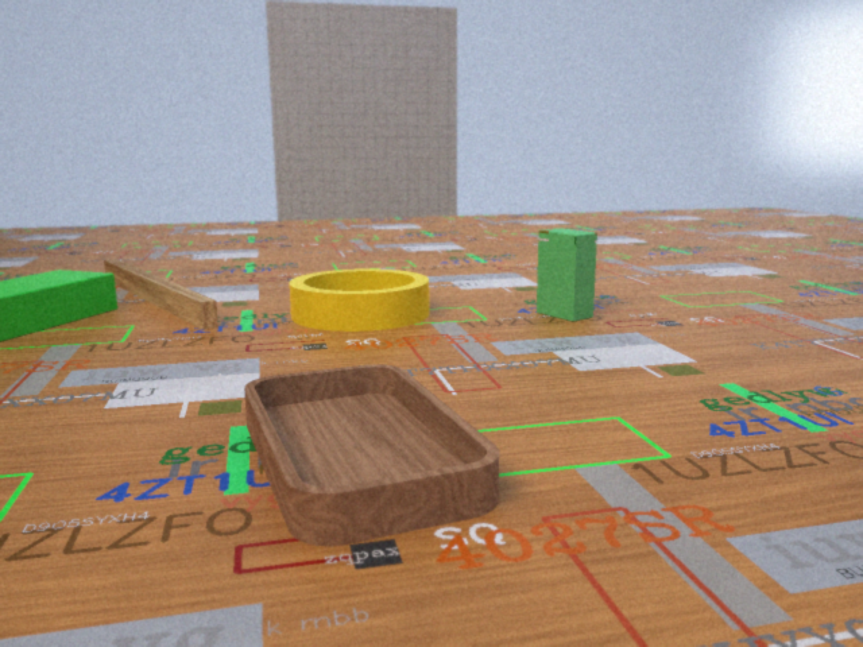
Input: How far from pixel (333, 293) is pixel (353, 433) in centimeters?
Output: 18.4
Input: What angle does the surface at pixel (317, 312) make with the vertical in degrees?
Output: 0
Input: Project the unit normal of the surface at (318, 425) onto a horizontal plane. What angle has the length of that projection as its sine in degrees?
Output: 0
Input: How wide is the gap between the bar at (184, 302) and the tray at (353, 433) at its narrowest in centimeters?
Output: 16.8
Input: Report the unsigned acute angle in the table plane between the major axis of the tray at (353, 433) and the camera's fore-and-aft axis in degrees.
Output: 22
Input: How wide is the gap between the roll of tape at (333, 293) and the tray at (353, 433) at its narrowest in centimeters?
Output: 12.8
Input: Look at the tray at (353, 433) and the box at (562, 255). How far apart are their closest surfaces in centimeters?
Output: 18.6
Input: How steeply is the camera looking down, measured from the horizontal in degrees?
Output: 14
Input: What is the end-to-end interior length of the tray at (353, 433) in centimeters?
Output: 11.0
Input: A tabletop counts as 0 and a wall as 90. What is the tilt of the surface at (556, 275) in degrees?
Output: 90
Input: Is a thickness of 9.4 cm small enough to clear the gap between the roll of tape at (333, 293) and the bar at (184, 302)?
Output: no
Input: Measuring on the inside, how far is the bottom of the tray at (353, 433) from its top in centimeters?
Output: 1.3
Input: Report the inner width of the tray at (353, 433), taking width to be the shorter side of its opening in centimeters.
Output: 6.1
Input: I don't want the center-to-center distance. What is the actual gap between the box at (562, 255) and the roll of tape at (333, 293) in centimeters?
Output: 7.4
